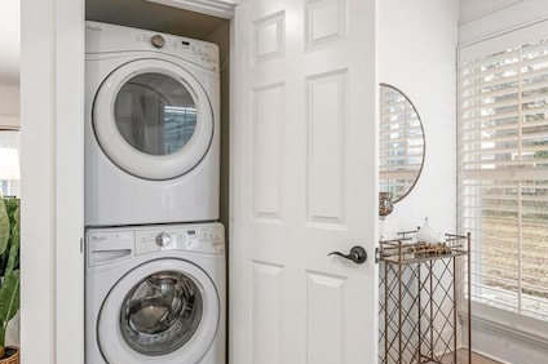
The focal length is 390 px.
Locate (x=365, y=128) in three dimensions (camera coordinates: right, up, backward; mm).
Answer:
(329, 196, -1452)

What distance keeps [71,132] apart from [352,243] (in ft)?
3.92

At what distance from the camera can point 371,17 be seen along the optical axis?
1440 millimetres

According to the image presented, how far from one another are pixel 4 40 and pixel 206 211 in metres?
2.36

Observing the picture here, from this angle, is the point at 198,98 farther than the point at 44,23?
Yes

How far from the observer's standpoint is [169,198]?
190cm

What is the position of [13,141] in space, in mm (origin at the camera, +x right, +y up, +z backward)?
(-2533, 395, -3679)

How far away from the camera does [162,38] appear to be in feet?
6.12

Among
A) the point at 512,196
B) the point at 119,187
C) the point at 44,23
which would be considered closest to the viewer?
the point at 44,23

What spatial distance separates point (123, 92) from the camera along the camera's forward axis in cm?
183

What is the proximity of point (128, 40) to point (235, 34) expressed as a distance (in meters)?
0.51

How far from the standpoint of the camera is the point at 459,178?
2.87 meters

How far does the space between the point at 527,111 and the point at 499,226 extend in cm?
75

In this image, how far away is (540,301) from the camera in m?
2.49

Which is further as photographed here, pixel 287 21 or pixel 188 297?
pixel 188 297

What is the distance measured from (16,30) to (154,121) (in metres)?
1.80

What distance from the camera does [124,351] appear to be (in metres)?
1.75

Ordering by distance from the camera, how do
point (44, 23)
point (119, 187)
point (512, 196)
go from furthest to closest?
point (512, 196), point (119, 187), point (44, 23)

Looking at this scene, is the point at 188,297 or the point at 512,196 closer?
the point at 188,297

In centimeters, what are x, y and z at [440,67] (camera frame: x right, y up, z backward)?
(115, 80, -280)

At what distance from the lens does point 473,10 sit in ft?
9.30

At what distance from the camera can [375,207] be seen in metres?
1.44

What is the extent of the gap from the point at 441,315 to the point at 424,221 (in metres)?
0.67
